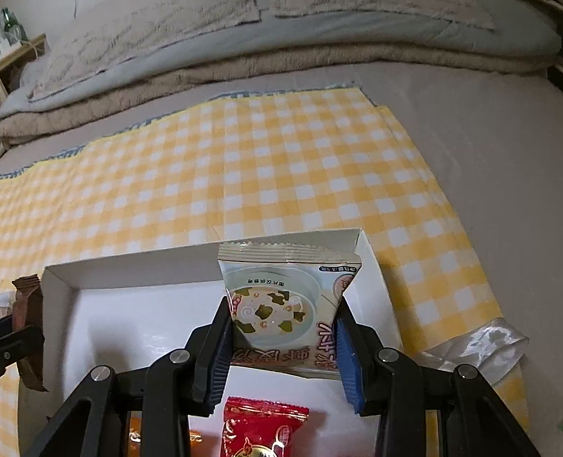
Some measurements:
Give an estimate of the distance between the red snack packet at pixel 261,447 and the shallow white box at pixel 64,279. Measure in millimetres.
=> 243 millimeters
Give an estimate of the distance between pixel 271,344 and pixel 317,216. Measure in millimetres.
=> 177 millimeters
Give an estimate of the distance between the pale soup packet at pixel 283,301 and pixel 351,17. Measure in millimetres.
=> 656 millimeters
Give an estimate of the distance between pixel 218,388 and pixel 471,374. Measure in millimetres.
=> 79 millimeters
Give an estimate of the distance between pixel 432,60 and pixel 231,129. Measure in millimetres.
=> 553 millimeters
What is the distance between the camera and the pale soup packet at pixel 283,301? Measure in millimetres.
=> 99 millimeters
